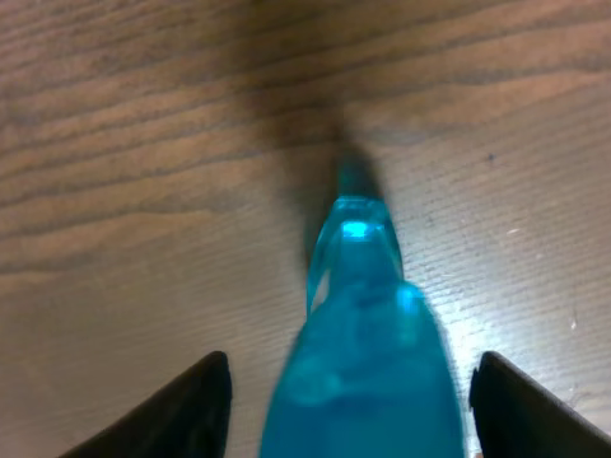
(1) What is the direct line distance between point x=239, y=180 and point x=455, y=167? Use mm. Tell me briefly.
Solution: The segment joining point x=239, y=180 and point x=455, y=167 has a length of 96 mm.
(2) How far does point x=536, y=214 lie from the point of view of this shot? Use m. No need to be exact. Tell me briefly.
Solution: From the lens, point x=536, y=214 is about 0.18 m away.
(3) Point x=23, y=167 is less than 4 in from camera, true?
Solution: no
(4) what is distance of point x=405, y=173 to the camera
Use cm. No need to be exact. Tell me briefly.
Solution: Along the camera's viewing axis, point x=405, y=173 is 18 cm out.
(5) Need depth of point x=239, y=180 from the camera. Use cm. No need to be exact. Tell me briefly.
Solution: The camera is separated from point x=239, y=180 by 19 cm.
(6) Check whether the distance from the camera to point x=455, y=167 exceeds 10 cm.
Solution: yes
